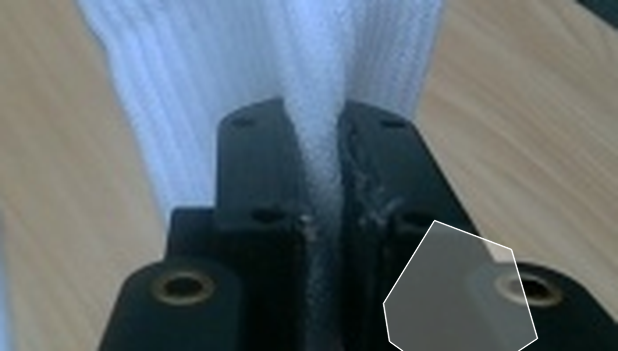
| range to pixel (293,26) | 0.101 meters |
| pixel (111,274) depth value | 0.328 meters |
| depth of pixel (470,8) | 0.466 meters |
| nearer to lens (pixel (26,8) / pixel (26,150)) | pixel (26,150) |
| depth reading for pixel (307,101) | 0.099 meters |
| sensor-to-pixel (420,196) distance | 0.082 meters |
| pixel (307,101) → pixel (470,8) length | 0.390 meters |
